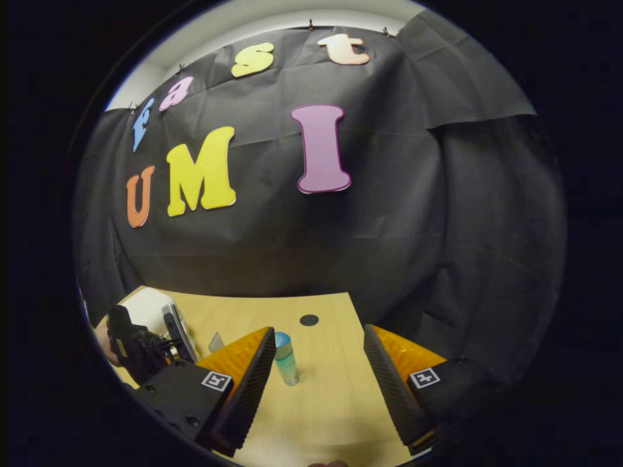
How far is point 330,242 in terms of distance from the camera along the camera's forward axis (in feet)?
2.181

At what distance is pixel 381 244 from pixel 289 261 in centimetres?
31.9

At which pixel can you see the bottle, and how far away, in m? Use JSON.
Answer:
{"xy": [285, 359], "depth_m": 0.275}

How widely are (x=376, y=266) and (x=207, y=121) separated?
3.013 ft

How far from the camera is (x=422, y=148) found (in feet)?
2.025

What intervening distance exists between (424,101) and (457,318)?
3.404 ft

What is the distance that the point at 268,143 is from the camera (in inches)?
23.63

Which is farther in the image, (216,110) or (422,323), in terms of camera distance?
(422,323)

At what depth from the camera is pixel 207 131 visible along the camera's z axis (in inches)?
24.81

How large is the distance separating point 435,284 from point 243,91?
1.220 meters

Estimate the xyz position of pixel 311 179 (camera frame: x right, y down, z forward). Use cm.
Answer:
(0.0, -18.4, 59.8)

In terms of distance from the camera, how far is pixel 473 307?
543 millimetres

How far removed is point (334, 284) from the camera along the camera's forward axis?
0.699 metres

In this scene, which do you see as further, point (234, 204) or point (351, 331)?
point (234, 204)

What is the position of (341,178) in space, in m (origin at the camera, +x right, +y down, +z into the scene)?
(0.088, -0.189, 0.594)

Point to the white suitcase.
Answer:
(146,305)

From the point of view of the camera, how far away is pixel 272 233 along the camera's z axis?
2.158 feet

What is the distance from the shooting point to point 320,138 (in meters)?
0.569

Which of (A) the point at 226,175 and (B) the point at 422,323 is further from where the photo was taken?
(B) the point at 422,323
